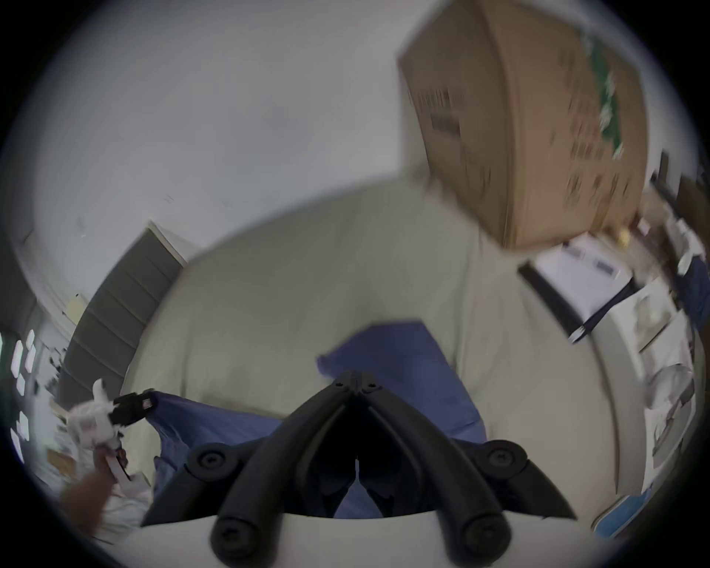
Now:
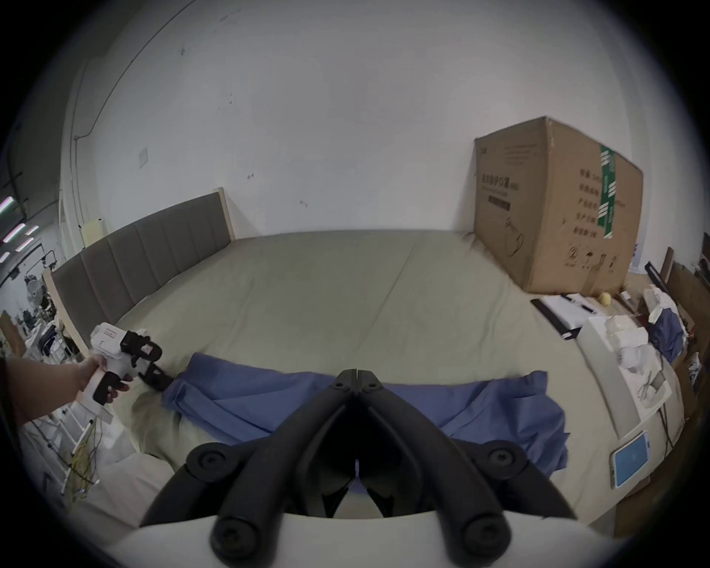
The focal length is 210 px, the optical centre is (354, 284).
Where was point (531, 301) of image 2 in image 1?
[519, 270]
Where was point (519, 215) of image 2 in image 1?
[475, 139]
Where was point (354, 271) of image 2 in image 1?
[273, 283]
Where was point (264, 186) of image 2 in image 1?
[184, 202]
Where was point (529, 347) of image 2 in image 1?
[509, 381]
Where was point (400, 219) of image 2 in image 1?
[334, 179]
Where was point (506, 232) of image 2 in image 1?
[465, 163]
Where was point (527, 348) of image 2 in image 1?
[505, 384]
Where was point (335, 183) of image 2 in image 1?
[247, 168]
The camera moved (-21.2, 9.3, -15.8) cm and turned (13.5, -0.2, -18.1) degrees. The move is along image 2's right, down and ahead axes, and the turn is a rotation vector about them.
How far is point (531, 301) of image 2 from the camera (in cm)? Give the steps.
Same point in image 1: (519, 270)
Lens distortion: too large to triangulate
Depth ≈ 44.0 cm
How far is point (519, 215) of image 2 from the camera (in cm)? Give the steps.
Same point in image 1: (475, 139)
Lens distortion: too large to triangulate
Depth ≈ 49.7 cm
